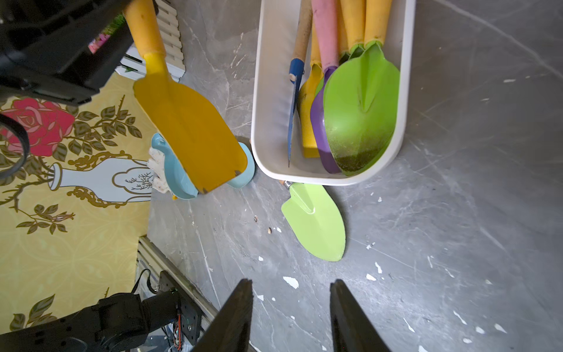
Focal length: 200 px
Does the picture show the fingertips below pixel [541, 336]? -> No.
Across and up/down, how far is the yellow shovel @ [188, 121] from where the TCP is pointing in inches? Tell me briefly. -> Move 3.0 inches to the left and 2.2 inches up.
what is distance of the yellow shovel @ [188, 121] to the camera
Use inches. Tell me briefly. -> It's roughly 5.9 inches from the lens.
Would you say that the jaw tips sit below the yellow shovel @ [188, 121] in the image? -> Yes.
